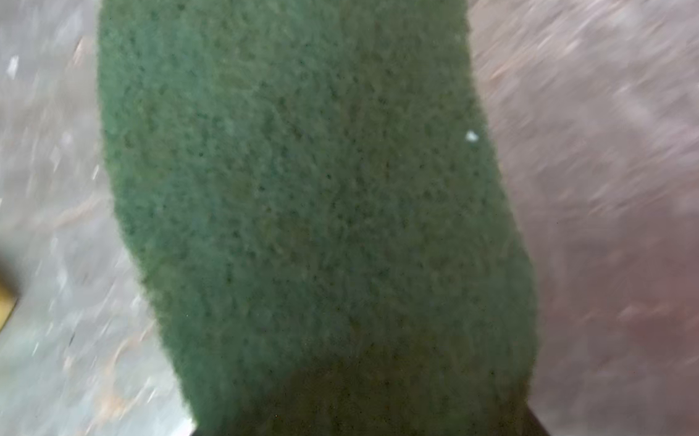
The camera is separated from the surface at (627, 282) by 5 inches.
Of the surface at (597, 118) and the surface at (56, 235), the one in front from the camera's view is the surface at (597, 118).
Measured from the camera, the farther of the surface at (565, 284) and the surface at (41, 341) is the surface at (41, 341).
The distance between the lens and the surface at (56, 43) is 7 inches.
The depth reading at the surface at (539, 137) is 6 inches.
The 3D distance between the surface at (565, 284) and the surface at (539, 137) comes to 2 inches.
